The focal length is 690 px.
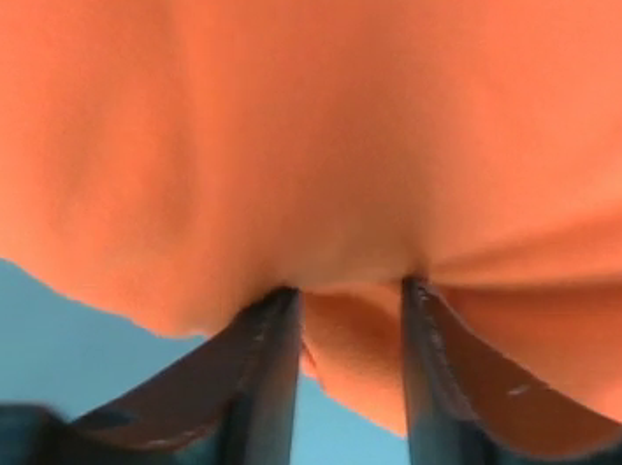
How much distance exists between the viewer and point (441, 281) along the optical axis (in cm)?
14.8

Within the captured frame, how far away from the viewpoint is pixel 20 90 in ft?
0.395

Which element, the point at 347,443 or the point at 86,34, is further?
the point at 347,443

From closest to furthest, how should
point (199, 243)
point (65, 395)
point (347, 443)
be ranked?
point (199, 243), point (65, 395), point (347, 443)

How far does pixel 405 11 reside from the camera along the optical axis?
0.390ft

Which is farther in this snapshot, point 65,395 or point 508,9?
point 65,395

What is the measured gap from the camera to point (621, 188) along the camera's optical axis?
13.4 centimetres

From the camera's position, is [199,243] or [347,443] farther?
[347,443]

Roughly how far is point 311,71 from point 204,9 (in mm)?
22

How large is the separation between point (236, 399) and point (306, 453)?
15.6 cm

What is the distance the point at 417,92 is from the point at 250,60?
31 millimetres

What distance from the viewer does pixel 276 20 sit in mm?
119

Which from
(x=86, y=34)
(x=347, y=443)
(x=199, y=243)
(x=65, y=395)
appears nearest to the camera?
(x=86, y=34)

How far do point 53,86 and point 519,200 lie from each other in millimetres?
89

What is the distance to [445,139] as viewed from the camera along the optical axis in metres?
0.129

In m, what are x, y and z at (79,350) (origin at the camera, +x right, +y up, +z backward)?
(-0.064, -0.032, -0.195)

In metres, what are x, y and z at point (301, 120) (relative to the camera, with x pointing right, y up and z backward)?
(-0.002, 0.021, -0.128)

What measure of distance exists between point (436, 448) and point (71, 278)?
9.3 centimetres

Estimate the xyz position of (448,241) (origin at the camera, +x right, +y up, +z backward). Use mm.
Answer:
(28, -2, -140)

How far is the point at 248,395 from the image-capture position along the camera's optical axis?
0.084 metres

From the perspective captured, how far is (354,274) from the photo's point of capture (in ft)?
0.480

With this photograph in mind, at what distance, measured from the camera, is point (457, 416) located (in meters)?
0.074
